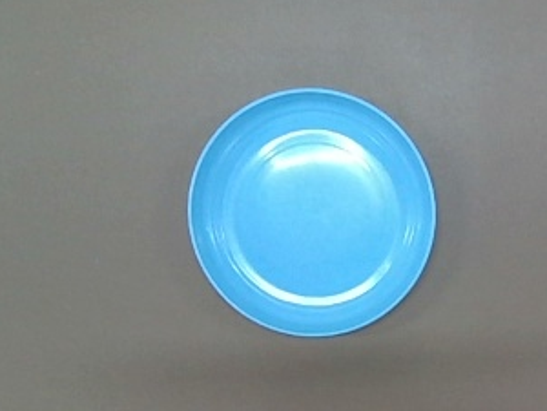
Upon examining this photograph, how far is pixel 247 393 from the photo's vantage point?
60.8 cm

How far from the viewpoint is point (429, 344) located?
0.586 meters

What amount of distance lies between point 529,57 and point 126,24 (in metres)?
0.327

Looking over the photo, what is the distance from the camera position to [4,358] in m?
0.637

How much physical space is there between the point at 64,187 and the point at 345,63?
0.253 metres

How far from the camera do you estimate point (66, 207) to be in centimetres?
62.7

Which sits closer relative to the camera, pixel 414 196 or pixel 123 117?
pixel 414 196

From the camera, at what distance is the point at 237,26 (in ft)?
1.986

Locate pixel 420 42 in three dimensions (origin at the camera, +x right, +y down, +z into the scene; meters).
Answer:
(0.121, -0.131, 0.585)

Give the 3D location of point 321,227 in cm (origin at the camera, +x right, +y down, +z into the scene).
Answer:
(4.1, 1.9, 59.1)

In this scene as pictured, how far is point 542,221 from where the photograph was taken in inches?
22.51

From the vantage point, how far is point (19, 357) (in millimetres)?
635

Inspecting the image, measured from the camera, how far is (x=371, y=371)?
23.34 inches

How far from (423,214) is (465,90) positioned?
0.109m

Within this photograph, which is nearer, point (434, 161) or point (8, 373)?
point (434, 161)

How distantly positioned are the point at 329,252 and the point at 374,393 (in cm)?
12.8

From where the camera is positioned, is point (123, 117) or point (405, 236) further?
point (123, 117)

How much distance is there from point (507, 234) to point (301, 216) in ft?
0.569

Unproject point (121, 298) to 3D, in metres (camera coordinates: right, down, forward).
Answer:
(-0.126, 0.080, 0.622)

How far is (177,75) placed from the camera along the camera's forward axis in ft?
2.010

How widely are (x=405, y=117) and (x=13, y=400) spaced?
413 millimetres
